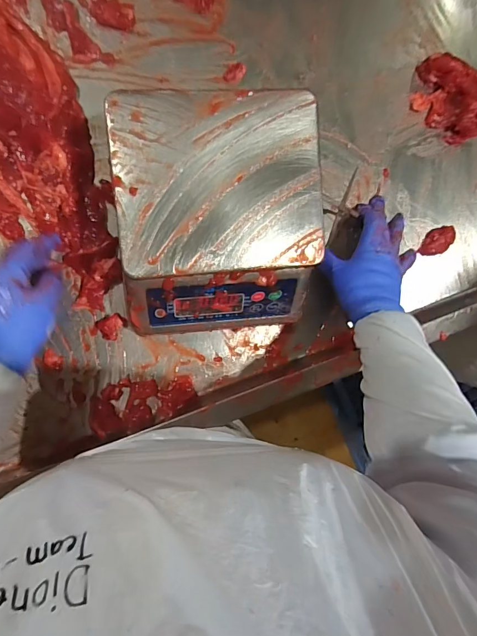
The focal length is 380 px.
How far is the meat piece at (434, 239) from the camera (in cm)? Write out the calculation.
Edge pixels: (417, 248), (455, 237)
Real size ≈ 5.8 cm
Apparent size = √((455 − 417)² + (248 − 237)²) = 40 px
Depth = focal length × real size / apparent size = 380 × 5.8 / 40 = 55.1 cm
